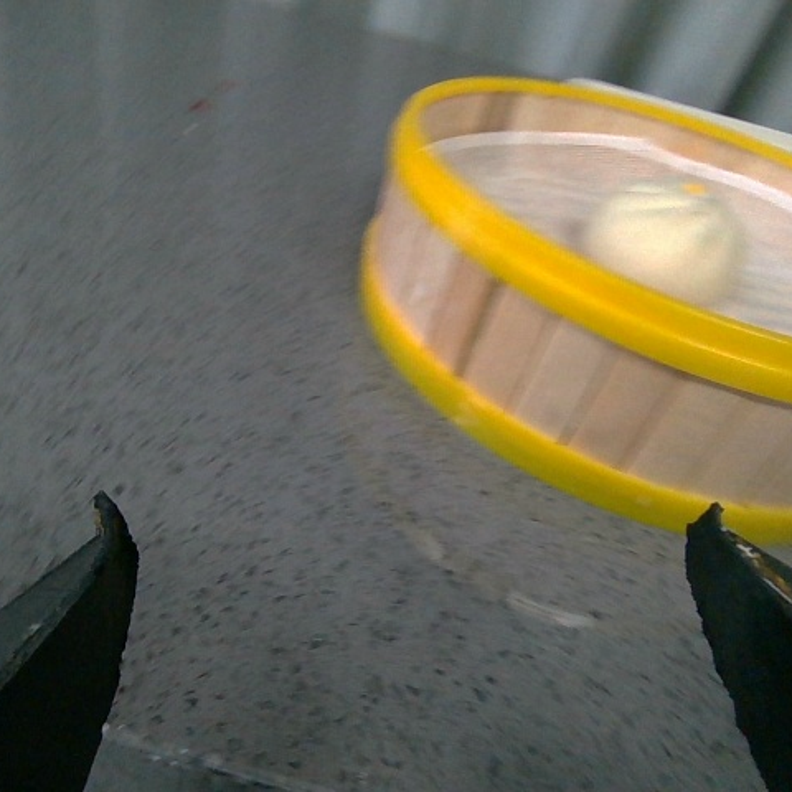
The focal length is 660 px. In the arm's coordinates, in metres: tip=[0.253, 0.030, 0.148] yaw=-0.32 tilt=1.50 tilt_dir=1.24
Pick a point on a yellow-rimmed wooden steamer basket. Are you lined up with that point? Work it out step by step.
Yellow-rimmed wooden steamer basket: pixel (655, 405)
Going straight down, the gripper lands at: (343, 732)
Gap right in the image ≈ 0.074 m
Gap up in the image ≈ 0.070 m
Image right, in the arm's axes = (cos(yaw), sin(yaw)) = (cos(-0.32), sin(-0.32)) = (0.949, -0.315)
Image up, in the arm's axes = (-sin(yaw), cos(yaw)) = (0.315, 0.949)
Move = gap right × image right + gap up × image up = 0.074 × (0.949, -0.315) + 0.070 × (0.315, 0.949) = (0.092, 0.043) m
Target = tip + move = (0.253, 0.030) + (0.092, 0.043) = (0.345, 0.073) m
Length of the move = √(0.092² + 0.043²) = 0.102 m
Lined up (within 0.02 m)? 0.102 ≥ 0.02, so no
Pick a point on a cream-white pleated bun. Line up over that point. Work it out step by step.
Cream-white pleated bun: pixel (667, 235)
Going straight down, the gripper lands at: (343, 732)
Gap right in the image ≈ 0.102 m
Gap up in the image ≈ 0.151 m
Image right, in the arm's axes = (cos(yaw), sin(yaw)) = (cos(-0.32), sin(-0.32)) = (0.949, -0.315)
Image up, in the arm's axes = (-sin(yaw), cos(yaw)) = (0.315, 0.949)
Move = gap right × image right + gap up × image up = 0.102 × (0.949, -0.315) + 0.151 × (0.315, 0.949) = (0.144, 0.111) m
Target = tip + move = (0.253, 0.030) + (0.144, 0.111) = (0.397, 0.141) m
Length of the move = √(0.144² + 0.111²) = 0.182 m
Lined up before the move (within 0.02 m)? 0.182 ≥ 0.02, so no
